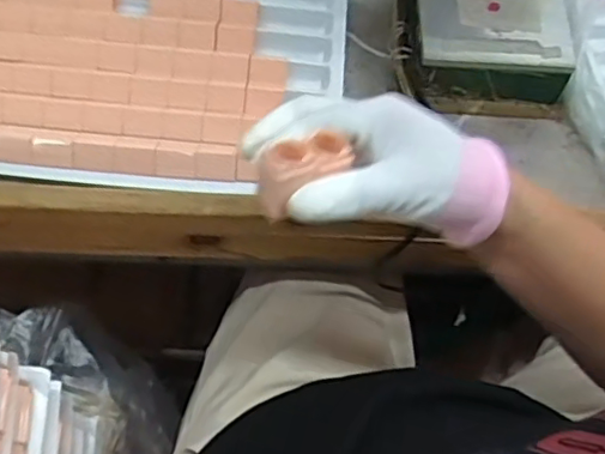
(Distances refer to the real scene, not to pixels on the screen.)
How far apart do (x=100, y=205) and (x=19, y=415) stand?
0.15 metres

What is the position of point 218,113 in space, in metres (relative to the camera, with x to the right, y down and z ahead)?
(-0.066, -0.089, 0.535)

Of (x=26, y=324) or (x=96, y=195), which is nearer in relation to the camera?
(x=96, y=195)

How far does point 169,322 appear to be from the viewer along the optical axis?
1064 mm

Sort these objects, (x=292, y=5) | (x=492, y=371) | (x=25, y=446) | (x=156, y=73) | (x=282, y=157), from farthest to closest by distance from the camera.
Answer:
(x=492, y=371) > (x=292, y=5) > (x=156, y=73) > (x=25, y=446) > (x=282, y=157)

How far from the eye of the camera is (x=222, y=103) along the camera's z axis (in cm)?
53.5

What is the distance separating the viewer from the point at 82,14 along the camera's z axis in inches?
21.97

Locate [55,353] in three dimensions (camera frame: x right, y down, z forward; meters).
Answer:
(-0.230, 0.118, 0.631)

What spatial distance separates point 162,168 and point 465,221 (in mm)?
237

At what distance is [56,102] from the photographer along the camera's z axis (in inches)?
20.51

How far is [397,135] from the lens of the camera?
36.8 cm

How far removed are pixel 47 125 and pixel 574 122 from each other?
42.5 centimetres

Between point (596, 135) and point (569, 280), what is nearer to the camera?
point (569, 280)

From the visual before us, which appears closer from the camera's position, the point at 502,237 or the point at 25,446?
the point at 502,237

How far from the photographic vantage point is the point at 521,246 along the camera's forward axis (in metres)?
0.40

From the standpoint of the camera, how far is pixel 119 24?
0.56 m

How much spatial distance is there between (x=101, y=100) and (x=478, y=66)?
0.977 feet

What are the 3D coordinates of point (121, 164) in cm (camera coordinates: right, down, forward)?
(-13.5, -4.7, 50.5)

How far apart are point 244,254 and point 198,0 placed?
21.7cm

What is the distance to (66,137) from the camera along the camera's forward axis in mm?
510

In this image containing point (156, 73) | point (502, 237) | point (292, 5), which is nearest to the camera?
point (502, 237)

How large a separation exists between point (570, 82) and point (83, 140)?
1.271ft

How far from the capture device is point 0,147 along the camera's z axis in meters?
0.51
